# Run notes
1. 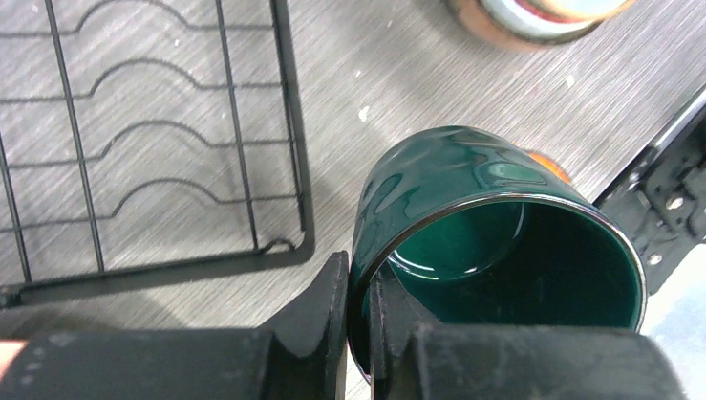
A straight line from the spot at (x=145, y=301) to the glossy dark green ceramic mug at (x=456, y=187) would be 239 millimetres long.
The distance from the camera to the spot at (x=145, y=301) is 273 millimetres.
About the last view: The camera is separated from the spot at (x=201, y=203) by 279 millimetres.
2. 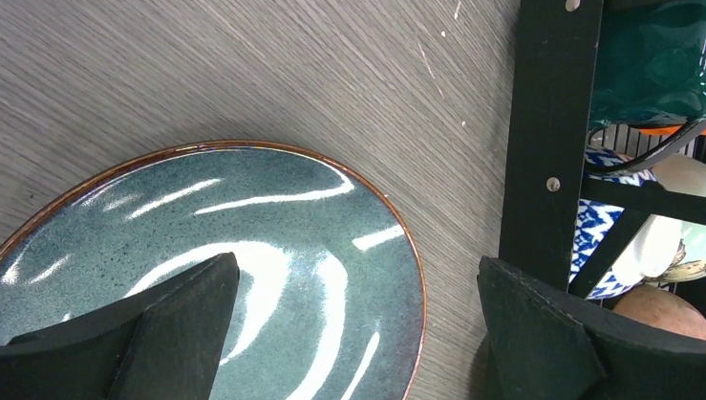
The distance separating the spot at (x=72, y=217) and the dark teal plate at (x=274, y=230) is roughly 83 millimetres.
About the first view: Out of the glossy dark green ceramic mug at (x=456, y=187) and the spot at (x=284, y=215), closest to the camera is the glossy dark green ceramic mug at (x=456, y=187).
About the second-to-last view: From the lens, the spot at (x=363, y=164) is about 305 millimetres away.
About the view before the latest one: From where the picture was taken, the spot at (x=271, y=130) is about 288 millimetres away.
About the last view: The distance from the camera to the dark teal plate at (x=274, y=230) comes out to 202 millimetres.
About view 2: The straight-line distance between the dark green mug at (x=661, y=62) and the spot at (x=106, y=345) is 254 millimetres.
